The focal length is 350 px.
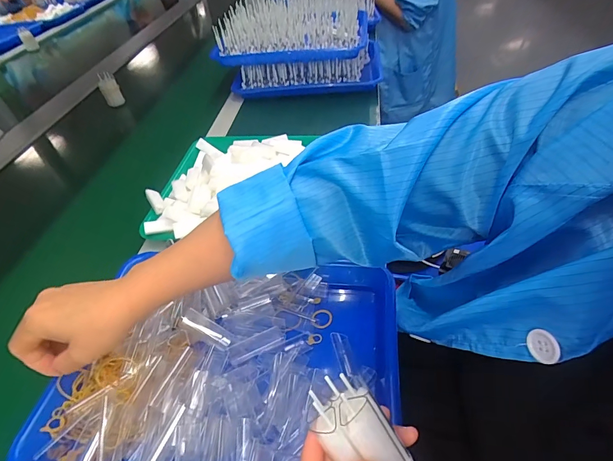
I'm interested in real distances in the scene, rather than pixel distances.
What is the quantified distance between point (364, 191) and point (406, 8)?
1.18 m

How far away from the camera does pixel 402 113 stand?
1.48 metres

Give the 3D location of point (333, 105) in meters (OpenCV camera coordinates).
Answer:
(0.064, -0.292, 0.832)

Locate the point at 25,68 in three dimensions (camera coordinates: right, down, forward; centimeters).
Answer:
(-143.7, -82.9, 181.3)

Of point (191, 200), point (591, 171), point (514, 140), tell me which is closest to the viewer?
point (591, 171)

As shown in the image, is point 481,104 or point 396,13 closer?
point 481,104

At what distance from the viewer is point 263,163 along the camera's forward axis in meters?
0.56

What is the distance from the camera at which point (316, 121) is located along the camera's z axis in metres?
0.89

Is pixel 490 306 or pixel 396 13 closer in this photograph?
pixel 490 306

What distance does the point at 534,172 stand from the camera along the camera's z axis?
0.663ft

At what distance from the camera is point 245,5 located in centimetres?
87.1

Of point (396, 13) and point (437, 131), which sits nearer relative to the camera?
point (437, 131)

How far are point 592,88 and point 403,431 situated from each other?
8.86 inches

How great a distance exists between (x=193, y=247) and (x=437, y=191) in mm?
203

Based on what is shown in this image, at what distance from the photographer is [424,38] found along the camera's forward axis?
4.155 feet

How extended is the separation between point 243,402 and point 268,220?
0.17 meters

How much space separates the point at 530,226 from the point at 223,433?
288 millimetres

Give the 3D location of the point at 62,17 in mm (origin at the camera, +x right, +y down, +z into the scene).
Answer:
(-1082, -940, 1568)

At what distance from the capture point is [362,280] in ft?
1.37

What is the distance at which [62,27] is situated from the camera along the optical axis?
1611 millimetres

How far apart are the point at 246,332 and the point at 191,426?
0.10 m

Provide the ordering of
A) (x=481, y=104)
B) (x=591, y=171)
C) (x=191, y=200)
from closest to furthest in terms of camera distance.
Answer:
1. (x=591, y=171)
2. (x=481, y=104)
3. (x=191, y=200)

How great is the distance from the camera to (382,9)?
1124 mm
